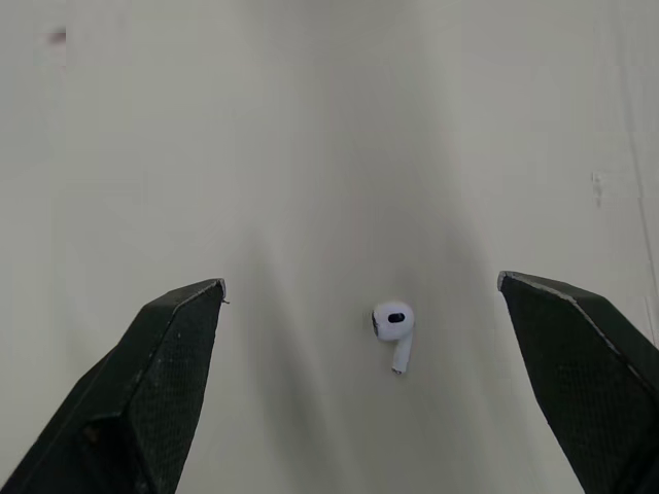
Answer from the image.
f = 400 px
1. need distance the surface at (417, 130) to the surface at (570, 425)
About 11.2 cm
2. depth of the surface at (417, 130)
About 15.3 cm
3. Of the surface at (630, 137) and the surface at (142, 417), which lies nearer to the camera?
The surface at (142, 417)
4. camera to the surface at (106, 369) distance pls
About 6.3 cm
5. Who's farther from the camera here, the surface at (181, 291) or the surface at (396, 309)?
The surface at (396, 309)
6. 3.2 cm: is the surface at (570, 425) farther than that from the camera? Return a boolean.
True
